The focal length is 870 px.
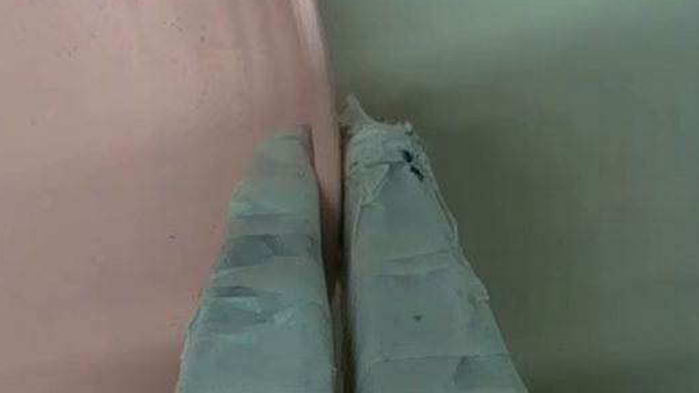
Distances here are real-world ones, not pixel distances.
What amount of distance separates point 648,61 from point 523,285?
0.047m

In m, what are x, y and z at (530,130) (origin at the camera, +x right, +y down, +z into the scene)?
(0.033, -0.012, 0.162)

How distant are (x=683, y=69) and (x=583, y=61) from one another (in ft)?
0.056

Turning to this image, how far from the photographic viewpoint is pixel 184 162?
16.3 centimetres

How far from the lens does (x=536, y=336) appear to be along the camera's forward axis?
0.173 meters

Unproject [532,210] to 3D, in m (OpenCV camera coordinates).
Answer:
(0.034, 0.003, 0.166)

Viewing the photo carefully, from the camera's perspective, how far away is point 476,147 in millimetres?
164

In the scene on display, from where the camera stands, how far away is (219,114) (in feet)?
0.520

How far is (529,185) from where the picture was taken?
16.5cm

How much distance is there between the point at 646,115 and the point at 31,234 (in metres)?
0.121

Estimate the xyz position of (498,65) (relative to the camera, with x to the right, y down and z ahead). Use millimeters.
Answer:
(26, -24, 159)

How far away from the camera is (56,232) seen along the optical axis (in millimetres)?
172

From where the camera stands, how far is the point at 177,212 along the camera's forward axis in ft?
0.544

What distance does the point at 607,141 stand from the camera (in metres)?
0.162

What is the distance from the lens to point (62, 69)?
162 millimetres
